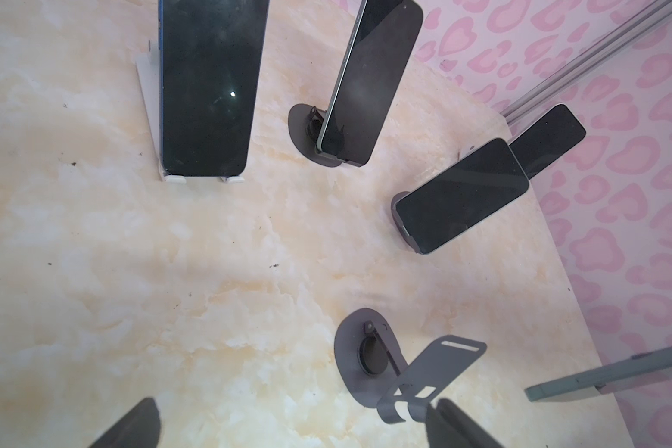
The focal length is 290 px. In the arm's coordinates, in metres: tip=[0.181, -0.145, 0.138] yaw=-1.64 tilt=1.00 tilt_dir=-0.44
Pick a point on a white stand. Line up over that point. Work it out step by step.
White stand: at (147, 62)
Spot straight below the gripper: (193, 407)
Error right in the picture ≈ -0.082 m
Error up in the picture ≈ 0.265 m
Picture right, in the arm's axes = (cos(yaw), sin(yaw)) = (cos(-1.64), sin(-1.64)) = (-0.069, -0.998)
Picture up, in the arm's axes = (-sin(yaw), cos(yaw)) = (0.998, -0.069)
Move = error right * picture right + error up * picture up = -0.082 * (-0.069, -0.998) + 0.265 * (0.998, -0.069) = (0.270, 0.064) m
Target = tip + move = (0.181, -0.145) + (0.270, 0.064) = (0.451, -0.081) m
Distance to move = sqrt(0.270^2 + 0.064^2) = 0.277 m
Lined up to begin with (within 0.02 m)? 0.277 >= 0.02, so no
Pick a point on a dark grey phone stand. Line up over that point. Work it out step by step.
Dark grey phone stand: at (379, 378)
Spot straight below the gripper: (193, 407)
Error right in the picture ≈ 0.171 m
Error up in the picture ≈ 0.020 m
Picture right, in the arm's axes = (cos(yaw), sin(yaw)) = (cos(-1.64), sin(-1.64)) = (-0.069, -0.998)
Picture up, in the arm's axes = (-sin(yaw), cos(yaw)) = (0.998, -0.069)
Move = error right * picture right + error up * picture up = 0.171 * (-0.069, -0.998) + 0.020 * (0.998, -0.069) = (0.008, -0.172) m
Target = tip + move = (0.181, -0.145) + (0.008, -0.172) = (0.189, -0.317) m
Distance to move = sqrt(0.008^2 + (-0.172)^2) = 0.172 m
Lined up to begin with (within 0.02 m)? 0.172 >= 0.02, so no
